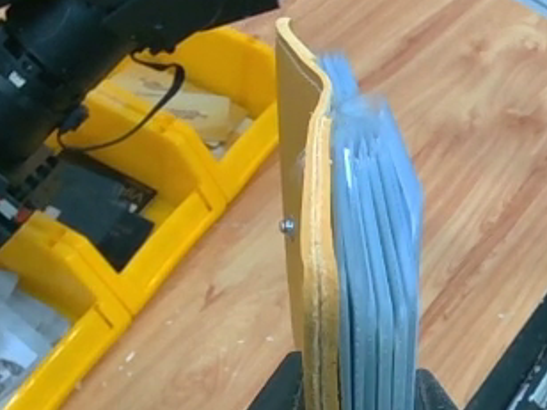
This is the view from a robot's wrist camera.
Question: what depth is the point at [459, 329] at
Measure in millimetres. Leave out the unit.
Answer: 590

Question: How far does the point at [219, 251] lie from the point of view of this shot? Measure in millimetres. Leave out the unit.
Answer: 616

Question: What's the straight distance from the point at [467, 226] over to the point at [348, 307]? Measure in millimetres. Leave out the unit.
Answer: 577

